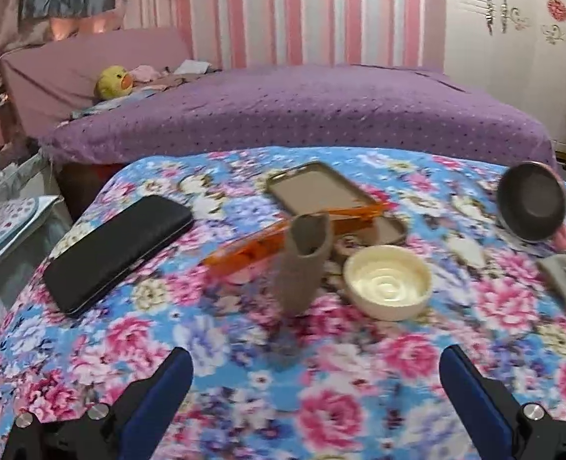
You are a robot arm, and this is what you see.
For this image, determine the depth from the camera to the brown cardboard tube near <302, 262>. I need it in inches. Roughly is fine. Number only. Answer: 6
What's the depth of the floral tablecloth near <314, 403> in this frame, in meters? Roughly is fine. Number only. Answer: 0.14
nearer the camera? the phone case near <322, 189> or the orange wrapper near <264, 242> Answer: orange wrapper
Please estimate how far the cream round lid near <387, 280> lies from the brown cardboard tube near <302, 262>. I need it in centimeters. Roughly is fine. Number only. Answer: 8
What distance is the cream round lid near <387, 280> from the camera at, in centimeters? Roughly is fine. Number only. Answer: 20
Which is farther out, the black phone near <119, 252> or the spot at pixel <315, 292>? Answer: black phone near <119, 252>
